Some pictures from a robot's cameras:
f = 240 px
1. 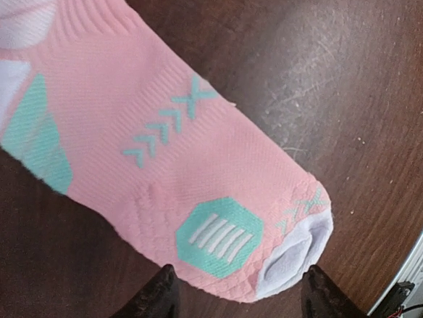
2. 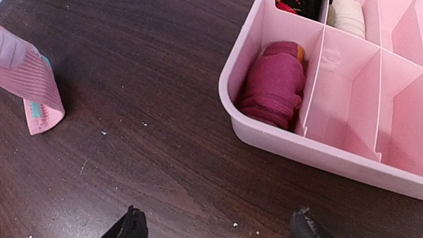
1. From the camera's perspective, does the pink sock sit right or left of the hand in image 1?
left
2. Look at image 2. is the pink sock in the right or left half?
left
